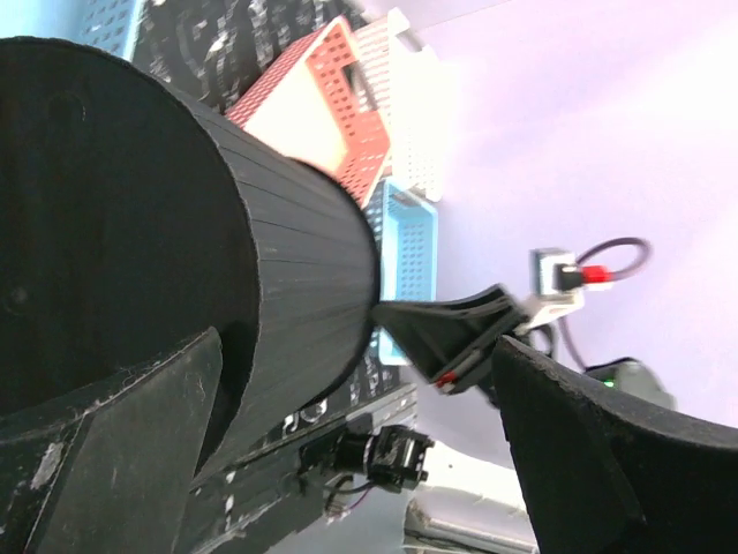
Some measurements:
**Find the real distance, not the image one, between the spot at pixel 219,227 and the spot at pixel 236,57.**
18.4 inches

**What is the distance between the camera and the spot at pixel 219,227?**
6.4 inches

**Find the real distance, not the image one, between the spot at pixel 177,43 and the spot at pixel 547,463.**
20.7 inches

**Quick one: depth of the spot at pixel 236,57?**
21.4 inches

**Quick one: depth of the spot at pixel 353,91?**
28.5 inches

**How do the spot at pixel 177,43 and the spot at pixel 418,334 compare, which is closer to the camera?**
The spot at pixel 418,334

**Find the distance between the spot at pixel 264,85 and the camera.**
21.1 inches

